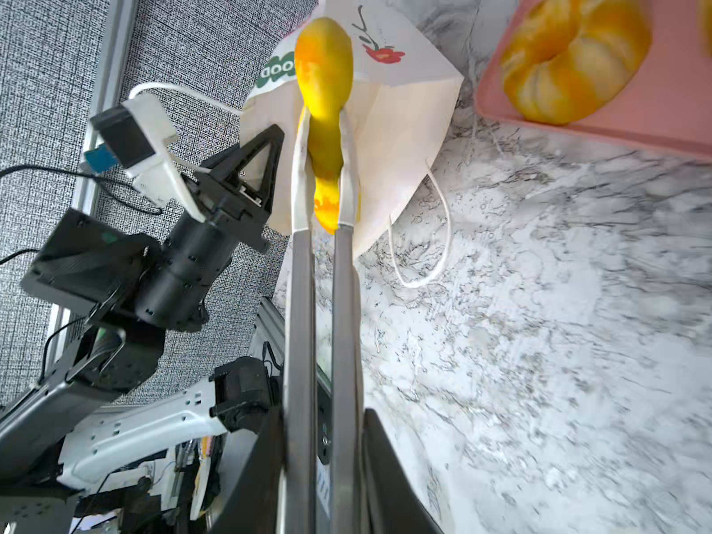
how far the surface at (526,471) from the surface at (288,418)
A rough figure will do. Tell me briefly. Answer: About 249 millimeters apart.
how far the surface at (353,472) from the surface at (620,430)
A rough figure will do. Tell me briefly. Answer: About 223 millimeters apart.
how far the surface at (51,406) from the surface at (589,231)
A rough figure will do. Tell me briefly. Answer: About 476 millimeters apart.
